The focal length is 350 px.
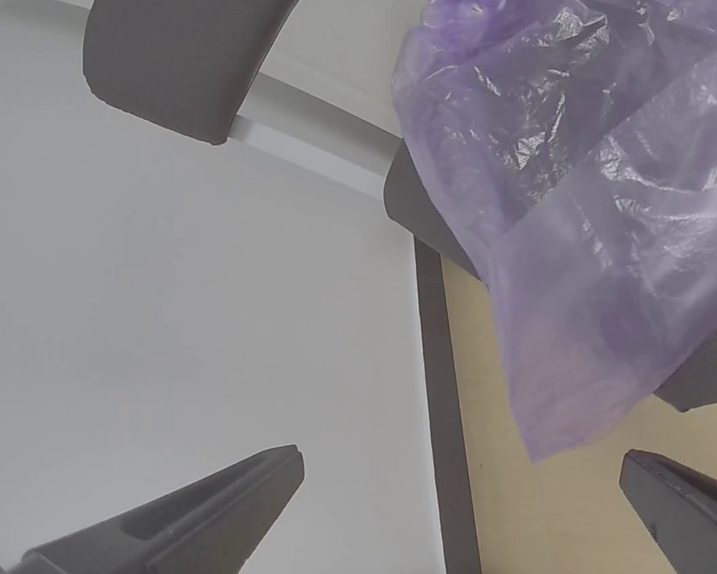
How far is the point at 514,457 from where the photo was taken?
609 millimetres

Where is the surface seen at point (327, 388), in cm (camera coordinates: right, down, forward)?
(-6.4, 19.8, 69.4)

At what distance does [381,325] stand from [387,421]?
0.721 feet

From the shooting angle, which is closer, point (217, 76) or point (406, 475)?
point (217, 76)

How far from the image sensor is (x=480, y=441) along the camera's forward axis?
70.5 cm

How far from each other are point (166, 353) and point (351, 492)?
1.329 feet

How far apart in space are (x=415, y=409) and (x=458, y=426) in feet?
0.387

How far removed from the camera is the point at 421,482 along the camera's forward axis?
66.7 cm

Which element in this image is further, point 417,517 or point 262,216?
point 262,216

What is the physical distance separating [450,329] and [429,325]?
6.5 centimetres

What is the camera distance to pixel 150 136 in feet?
2.526

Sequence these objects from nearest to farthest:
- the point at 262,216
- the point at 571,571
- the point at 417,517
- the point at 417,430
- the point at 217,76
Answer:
1. the point at 217,76
2. the point at 571,571
3. the point at 417,517
4. the point at 417,430
5. the point at 262,216

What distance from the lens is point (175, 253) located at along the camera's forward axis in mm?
685

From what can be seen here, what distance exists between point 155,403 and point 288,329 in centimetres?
27.9

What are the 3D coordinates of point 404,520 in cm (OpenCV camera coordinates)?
(6.6, 45.3, 61.1)

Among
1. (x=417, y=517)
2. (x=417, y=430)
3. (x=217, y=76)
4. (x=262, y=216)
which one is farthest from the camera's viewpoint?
(x=262, y=216)

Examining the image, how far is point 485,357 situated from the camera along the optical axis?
75.7 centimetres

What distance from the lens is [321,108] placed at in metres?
0.809

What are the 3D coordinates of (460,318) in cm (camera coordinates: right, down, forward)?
(25.7, 8.1, 87.2)

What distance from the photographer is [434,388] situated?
794mm

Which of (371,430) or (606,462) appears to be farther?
(371,430)

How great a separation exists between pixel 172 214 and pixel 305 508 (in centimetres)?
61.3

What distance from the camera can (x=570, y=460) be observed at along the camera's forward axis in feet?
1.620
